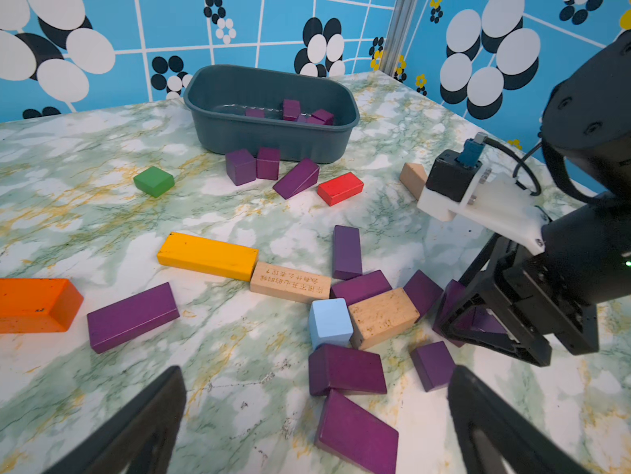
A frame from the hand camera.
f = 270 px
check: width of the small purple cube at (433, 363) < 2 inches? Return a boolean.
true
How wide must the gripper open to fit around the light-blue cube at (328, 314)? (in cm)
about 3.5 centimetres
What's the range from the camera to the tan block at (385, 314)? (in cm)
about 23.6 centimetres
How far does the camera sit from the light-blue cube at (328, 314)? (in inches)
about 8.9 inches
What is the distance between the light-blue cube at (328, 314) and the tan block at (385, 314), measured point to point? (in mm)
about 50 millimetres
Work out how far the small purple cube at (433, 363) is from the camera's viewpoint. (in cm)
about 22.9 centimetres
